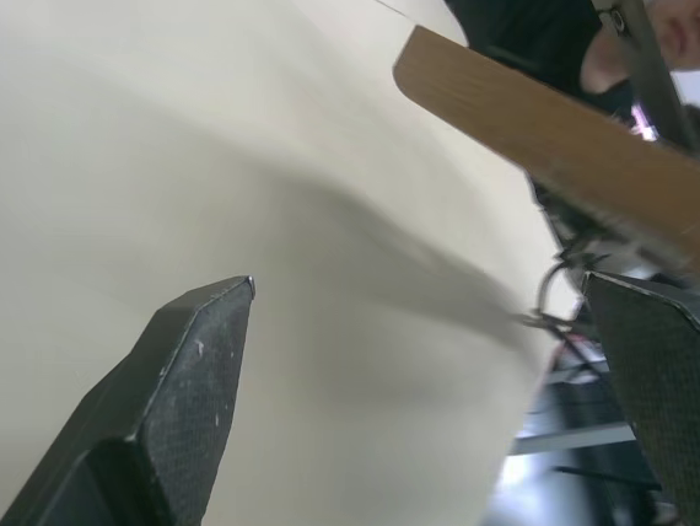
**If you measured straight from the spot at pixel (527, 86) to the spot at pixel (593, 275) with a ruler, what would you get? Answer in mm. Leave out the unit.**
65

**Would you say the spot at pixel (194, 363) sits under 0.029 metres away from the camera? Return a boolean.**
false

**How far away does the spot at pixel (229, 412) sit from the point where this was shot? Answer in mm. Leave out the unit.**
86

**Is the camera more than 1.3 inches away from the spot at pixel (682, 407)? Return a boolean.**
true

